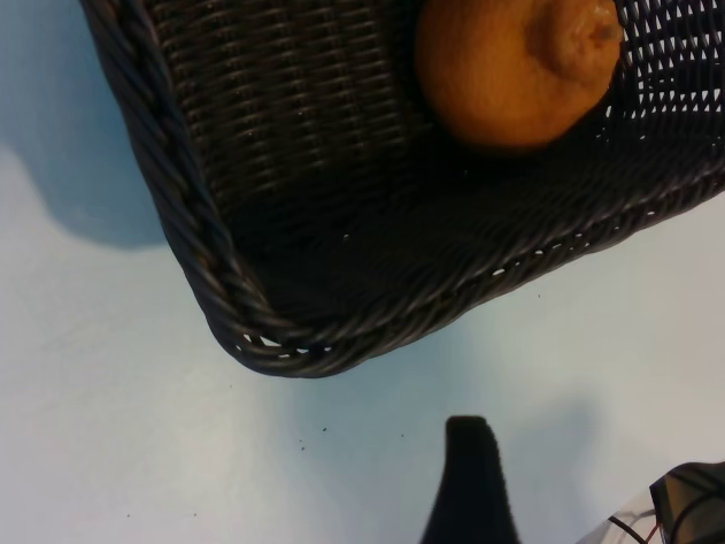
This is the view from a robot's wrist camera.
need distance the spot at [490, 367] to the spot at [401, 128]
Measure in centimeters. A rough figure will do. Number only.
12

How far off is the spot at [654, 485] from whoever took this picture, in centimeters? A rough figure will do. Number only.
36

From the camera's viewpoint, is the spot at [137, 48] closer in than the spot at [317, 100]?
yep

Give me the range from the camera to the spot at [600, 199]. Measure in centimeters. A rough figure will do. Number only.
21

